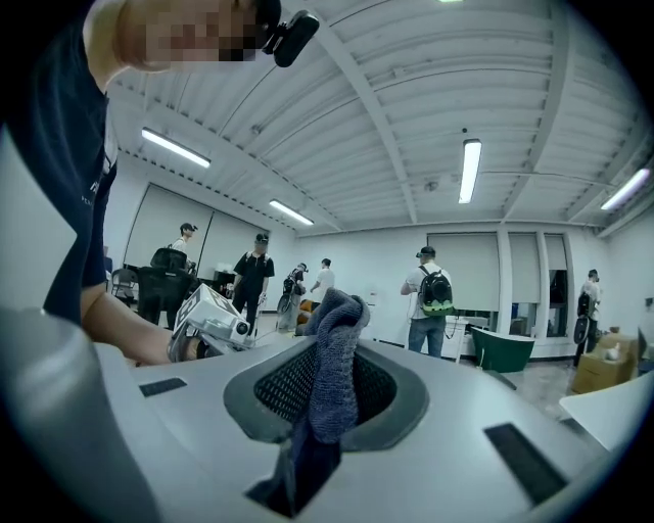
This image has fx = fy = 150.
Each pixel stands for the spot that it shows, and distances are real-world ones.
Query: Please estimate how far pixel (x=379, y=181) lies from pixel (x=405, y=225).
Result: 1.35 meters.
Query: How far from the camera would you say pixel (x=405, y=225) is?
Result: 3.23 meters.
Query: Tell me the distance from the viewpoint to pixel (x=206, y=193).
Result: 2.99 meters.
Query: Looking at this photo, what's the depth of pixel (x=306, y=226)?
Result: 4.93 meters.
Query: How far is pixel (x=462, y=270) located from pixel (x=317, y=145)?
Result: 3.48 meters.
